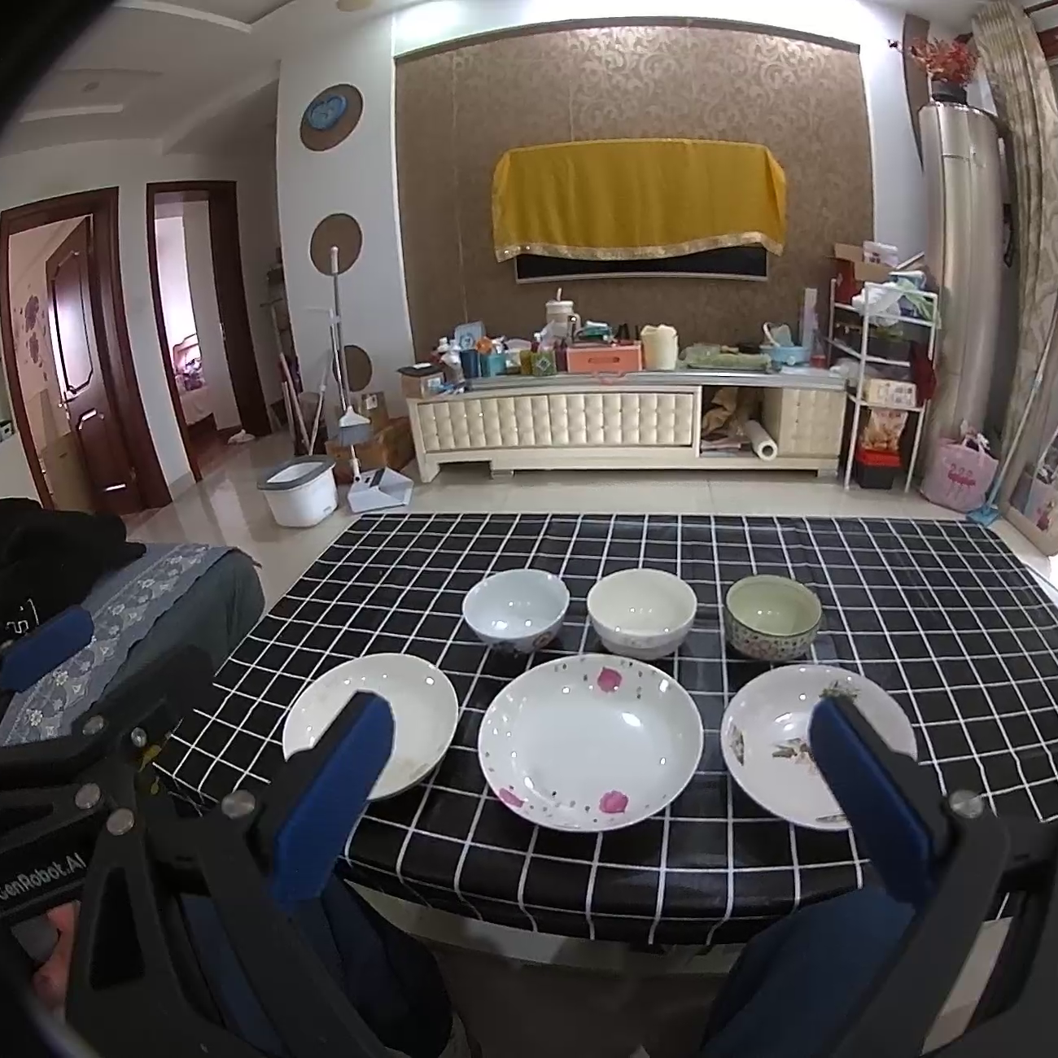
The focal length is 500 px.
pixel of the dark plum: dark plum not found
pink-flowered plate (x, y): (591, 741)
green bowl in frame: yep
